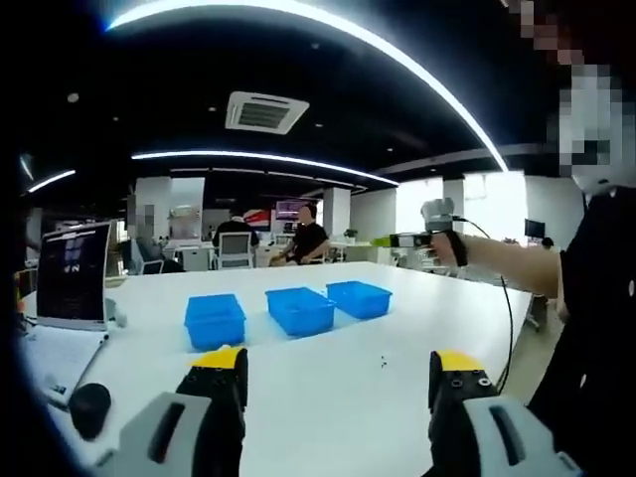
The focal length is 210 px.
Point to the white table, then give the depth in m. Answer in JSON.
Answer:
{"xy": [328, 383], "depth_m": 0.257}

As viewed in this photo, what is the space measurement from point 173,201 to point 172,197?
3.61 inches

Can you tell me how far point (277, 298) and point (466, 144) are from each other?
12.925 ft

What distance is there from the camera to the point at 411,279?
951 mm

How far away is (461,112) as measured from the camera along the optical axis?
1.710 m

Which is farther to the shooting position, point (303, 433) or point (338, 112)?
point (338, 112)

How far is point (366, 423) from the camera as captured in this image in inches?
7.00

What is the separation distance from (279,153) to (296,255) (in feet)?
7.684

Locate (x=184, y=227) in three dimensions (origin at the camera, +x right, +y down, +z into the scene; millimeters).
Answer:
(-2766, -556, 3162)

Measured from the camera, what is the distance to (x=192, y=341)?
29.4cm

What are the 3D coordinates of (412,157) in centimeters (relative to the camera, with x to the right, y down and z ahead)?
(162.2, -202.1, 370.9)

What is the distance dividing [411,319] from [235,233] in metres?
2.524

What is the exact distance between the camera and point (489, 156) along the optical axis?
269.3 centimetres

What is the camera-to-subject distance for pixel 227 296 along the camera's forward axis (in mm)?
458

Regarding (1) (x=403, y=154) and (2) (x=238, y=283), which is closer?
(2) (x=238, y=283)

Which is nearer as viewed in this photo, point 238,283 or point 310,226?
point 238,283

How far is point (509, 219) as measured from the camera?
320.2cm

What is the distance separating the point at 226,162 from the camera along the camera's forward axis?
12.740 feet
